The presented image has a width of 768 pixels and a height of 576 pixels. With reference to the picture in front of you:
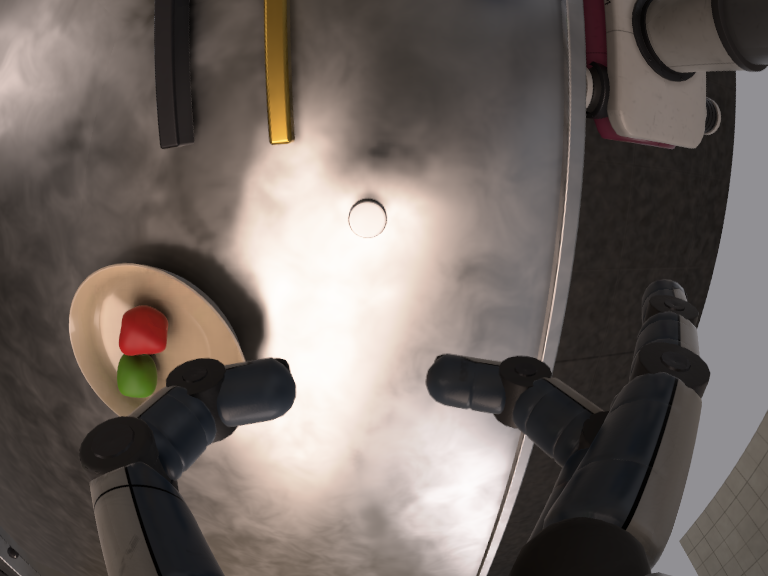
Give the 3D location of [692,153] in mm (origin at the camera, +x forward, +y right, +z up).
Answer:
(1134, 1215, 530)

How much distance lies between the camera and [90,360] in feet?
1.170

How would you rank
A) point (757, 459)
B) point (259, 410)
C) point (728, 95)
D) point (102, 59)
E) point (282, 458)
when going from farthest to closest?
point (757, 459) > point (728, 95) > point (282, 458) > point (102, 59) > point (259, 410)

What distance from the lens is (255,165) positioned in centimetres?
32.3

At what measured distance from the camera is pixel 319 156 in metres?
0.323

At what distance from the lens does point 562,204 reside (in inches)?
13.37

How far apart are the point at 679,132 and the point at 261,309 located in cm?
83.0

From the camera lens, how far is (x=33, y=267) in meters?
0.346

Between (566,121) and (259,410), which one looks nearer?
(259,410)

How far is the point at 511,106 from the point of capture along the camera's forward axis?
31.0 cm

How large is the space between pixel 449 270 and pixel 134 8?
16.11 inches

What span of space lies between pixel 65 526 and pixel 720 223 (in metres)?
2.500

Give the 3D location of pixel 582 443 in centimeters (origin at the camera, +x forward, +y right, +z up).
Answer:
(7.9, 4.7, -3.7)

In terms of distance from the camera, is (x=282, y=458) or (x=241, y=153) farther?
(x=282, y=458)

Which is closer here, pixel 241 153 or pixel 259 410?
pixel 259 410

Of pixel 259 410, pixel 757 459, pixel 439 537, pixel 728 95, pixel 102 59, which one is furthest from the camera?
pixel 757 459

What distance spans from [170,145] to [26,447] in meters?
0.691

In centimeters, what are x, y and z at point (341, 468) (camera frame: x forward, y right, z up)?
(47.4, -5.6, -23.8)

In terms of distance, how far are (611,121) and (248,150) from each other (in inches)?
26.56

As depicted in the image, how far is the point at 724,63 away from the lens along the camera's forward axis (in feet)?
1.250

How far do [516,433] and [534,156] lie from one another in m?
0.340

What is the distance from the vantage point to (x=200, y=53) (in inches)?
10.93

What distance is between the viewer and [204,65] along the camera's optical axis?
0.283 metres
